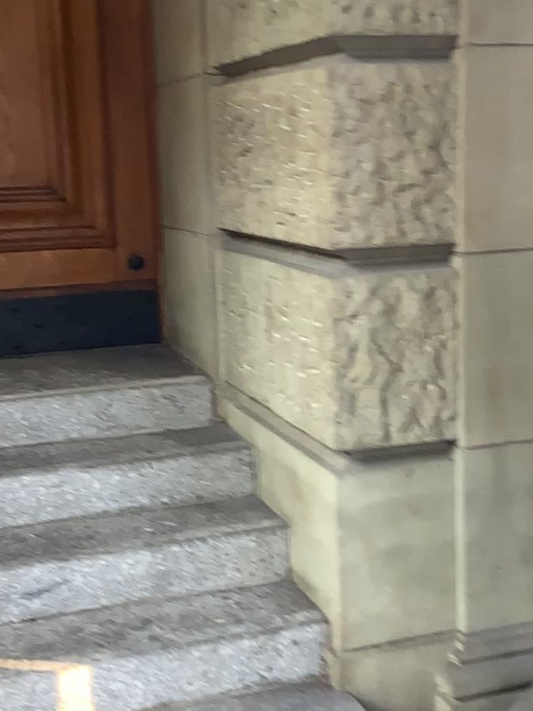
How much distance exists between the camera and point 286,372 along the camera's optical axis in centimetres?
319

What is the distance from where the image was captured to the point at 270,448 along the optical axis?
3396 mm

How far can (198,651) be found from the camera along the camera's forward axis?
118 inches

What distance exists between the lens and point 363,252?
2.84m

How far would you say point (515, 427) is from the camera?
3016mm

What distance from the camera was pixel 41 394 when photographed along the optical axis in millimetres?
3770

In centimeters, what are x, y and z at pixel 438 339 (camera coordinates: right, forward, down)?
(44, 295, -4)

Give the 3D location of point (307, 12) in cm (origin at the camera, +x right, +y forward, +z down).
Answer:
(10, 287, -86)

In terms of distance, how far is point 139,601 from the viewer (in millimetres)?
3116

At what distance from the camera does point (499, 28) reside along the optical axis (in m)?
2.83

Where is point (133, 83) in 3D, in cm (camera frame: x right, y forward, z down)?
(-49, 425, -100)

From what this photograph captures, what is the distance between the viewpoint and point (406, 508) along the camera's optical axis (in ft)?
9.85

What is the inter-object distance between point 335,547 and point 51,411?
1.17 meters

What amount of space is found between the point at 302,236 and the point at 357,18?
0.57 m
